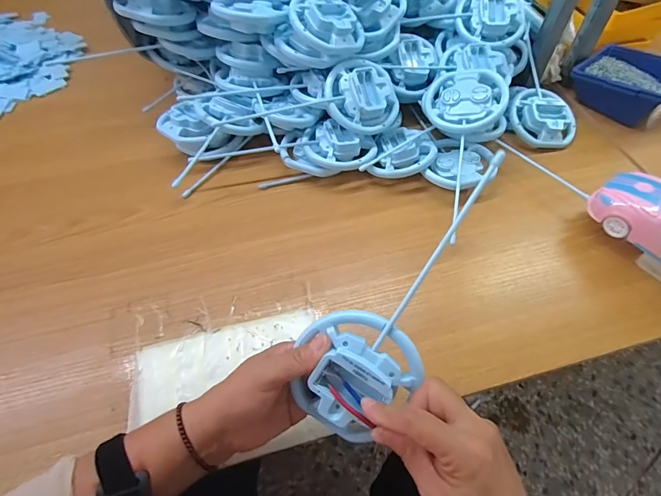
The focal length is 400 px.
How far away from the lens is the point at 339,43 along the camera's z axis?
0.514 meters

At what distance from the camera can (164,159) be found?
0.625 meters

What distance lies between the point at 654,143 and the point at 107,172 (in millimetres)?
849

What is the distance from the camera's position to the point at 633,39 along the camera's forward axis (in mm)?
687

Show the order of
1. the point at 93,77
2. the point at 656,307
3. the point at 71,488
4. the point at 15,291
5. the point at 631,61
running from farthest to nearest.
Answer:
the point at 93,77
the point at 631,61
the point at 15,291
the point at 656,307
the point at 71,488

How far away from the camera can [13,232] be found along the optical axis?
0.544 m

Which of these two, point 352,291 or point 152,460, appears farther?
point 352,291

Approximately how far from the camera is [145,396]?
407 millimetres

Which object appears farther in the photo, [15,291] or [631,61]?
[631,61]

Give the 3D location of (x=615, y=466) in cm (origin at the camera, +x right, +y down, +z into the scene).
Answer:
(73.0, 55.9, 101.5)

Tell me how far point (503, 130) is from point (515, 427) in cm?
86.2

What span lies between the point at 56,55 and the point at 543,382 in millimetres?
1447

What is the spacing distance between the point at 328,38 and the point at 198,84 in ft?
0.930

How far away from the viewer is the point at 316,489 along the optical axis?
1.034 metres

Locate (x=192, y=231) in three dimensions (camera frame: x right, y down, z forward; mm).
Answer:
(-186, -23, 532)

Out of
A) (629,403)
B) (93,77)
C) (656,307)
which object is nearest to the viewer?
(656,307)

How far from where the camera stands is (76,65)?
778 mm

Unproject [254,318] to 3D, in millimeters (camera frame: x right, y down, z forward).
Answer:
(-87, 81, 453)

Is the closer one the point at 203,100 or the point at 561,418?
the point at 203,100

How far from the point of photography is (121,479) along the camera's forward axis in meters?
0.289

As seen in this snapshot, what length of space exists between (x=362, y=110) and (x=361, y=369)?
0.359m

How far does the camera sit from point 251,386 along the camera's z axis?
29.3 centimetres

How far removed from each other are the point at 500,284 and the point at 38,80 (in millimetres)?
905
